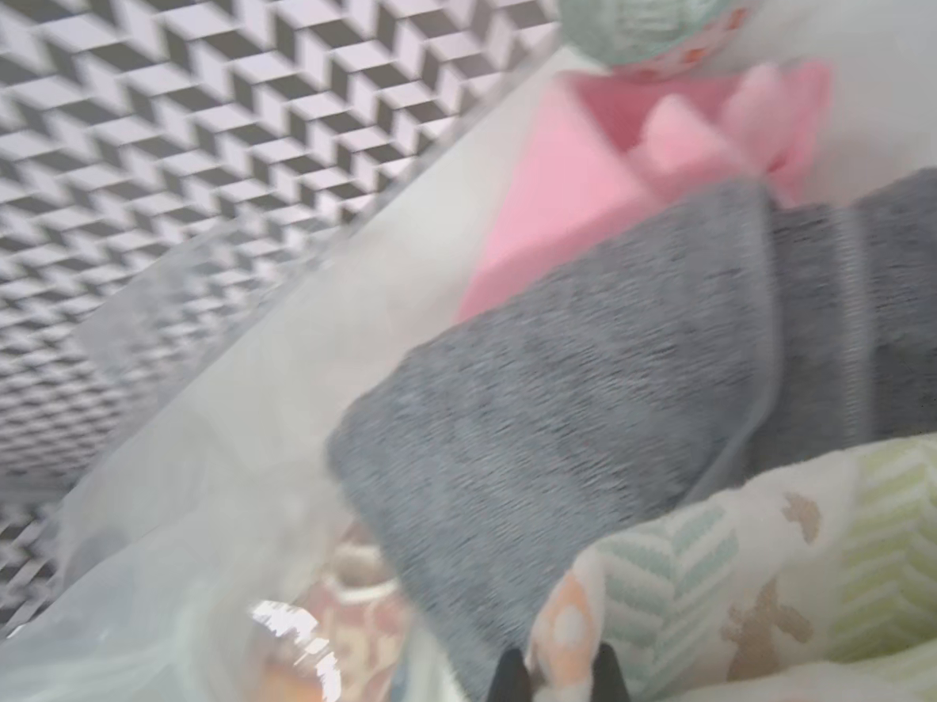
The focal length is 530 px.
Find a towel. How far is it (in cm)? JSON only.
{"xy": [542, 430], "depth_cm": 16.5}
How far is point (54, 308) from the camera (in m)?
0.481
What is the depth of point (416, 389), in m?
0.192
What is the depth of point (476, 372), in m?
0.180
